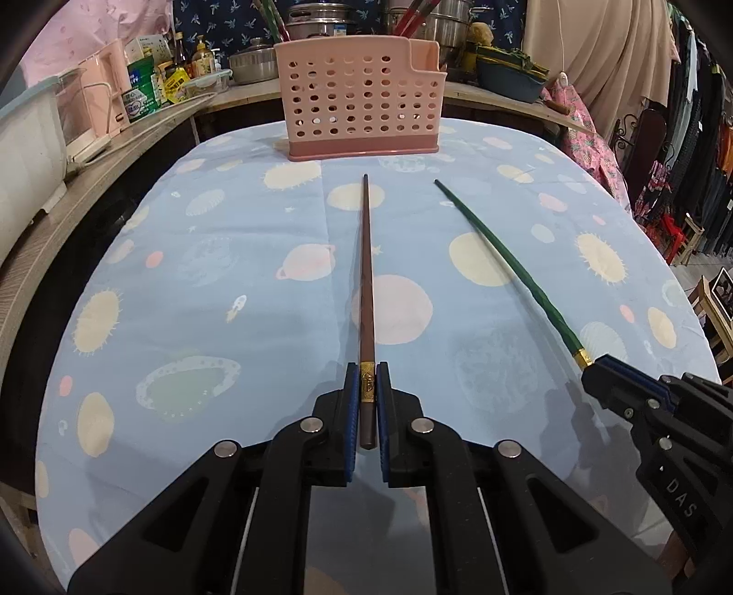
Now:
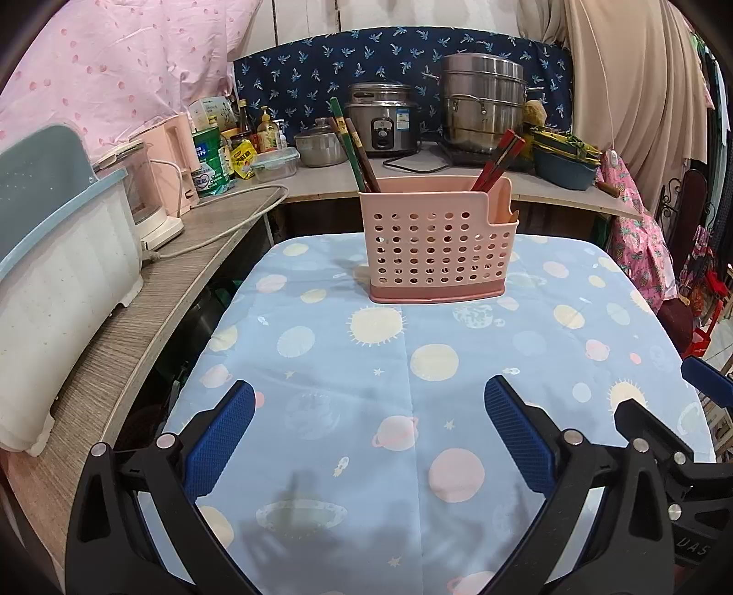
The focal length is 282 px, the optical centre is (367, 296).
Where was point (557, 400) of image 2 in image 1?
[516, 236]
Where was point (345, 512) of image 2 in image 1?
[238, 369]
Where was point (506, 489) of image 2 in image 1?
[470, 330]
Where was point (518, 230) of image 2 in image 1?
hidden
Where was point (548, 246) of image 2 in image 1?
[488, 128]
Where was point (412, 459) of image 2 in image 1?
[328, 291]
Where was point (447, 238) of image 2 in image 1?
[367, 82]
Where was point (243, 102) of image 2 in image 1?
[179, 34]
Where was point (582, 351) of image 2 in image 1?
[535, 200]
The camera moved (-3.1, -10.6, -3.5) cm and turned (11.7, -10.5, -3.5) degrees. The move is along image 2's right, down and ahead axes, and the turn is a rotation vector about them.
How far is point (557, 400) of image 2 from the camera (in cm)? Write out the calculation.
In image 1: (516, 236)
Lens distortion: too large to triangulate
Depth ≈ 22.3 cm
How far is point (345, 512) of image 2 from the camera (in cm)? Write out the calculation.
In image 1: (238, 369)
Lens distortion: too large to triangulate
Depth ≈ 17.4 cm
